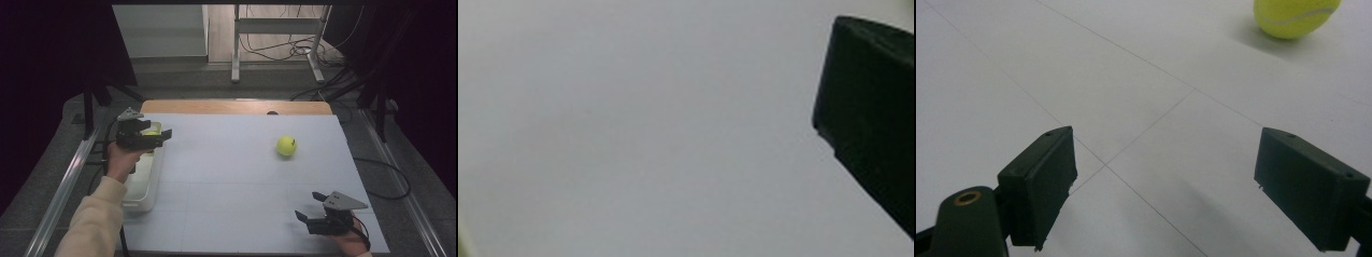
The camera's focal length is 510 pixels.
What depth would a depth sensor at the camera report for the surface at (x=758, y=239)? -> Around 11.2 inches.
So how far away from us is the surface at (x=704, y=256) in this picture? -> Around 10.7 inches.
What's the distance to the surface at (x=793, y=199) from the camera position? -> Around 12.0 inches.
